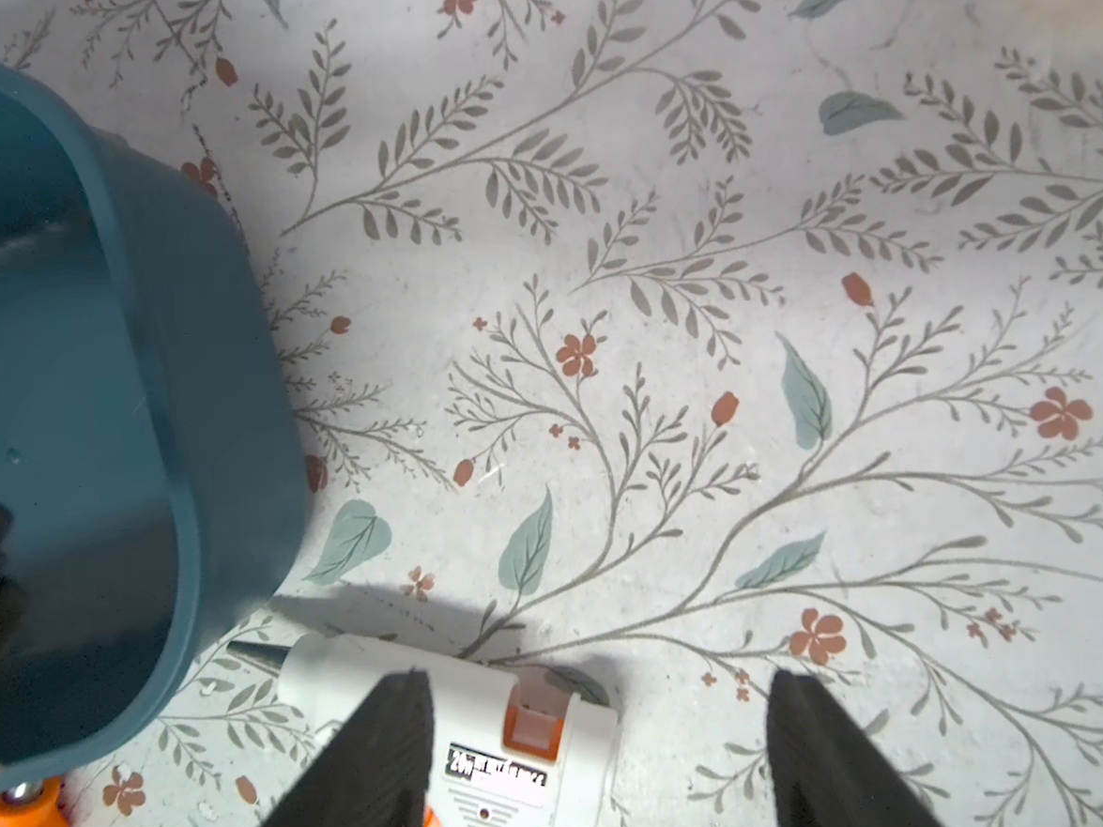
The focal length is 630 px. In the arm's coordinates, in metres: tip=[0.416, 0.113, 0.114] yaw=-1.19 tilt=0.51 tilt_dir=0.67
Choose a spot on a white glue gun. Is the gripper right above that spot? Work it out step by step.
White glue gun: at (526, 744)
Spot straight below the gripper: (651, 541)
Gap right in the image ≈ -0.033 m
Gap up in the image ≈ -0.051 m
Image right, in the arm's axes = (cos(yaw), sin(yaw)) = (cos(-1.19), sin(-1.19)) = (0.372, -0.928)
Image up, in the arm's axes = (-sin(yaw), cos(yaw)) = (0.928, 0.372)
Move = gap right · image right + gap up · image up = -0.033 · (0.372, -0.928) + (-0.051) · (0.928, 0.372) = (-0.060, 0.012) m
Target = tip + move = (0.416, 0.113) + (-0.060, 0.012) = (0.356, 0.125) m
Length of the move = √((-0.060)² + 0.012²) = 0.061 m
Lined up (within 0.02 m)? 0.061 ≥ 0.02, so no
